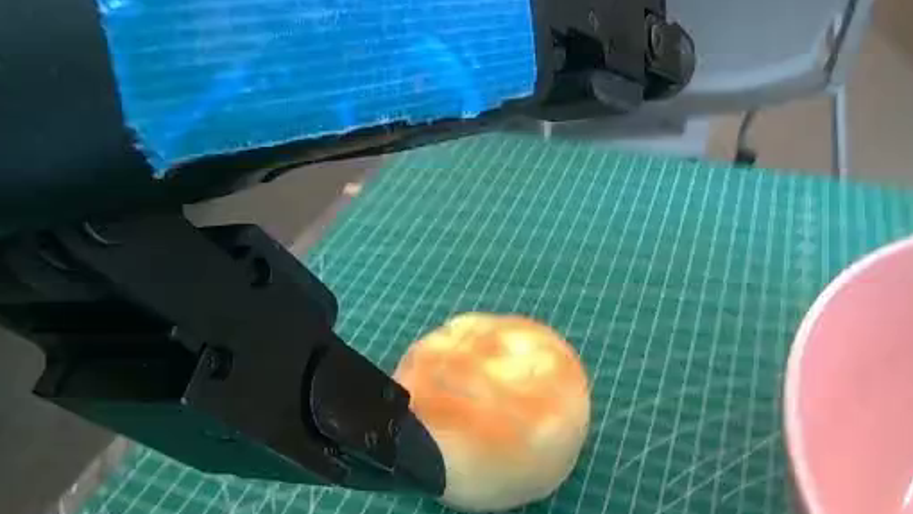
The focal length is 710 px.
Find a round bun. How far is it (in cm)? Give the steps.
Location: (498, 387)
Edges: (467, 314), (537, 498)
Apparent size = √((537 − 467)² + (498 − 314)²) = 197 px
Actual size ≈ 7.4 cm
Depth = focal length × actual size ÷ apparent size = 710 × 7.4 ÷ 197 = 26.7 cm
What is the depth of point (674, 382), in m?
0.310
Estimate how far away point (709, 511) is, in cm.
26.1
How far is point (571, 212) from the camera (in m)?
0.409
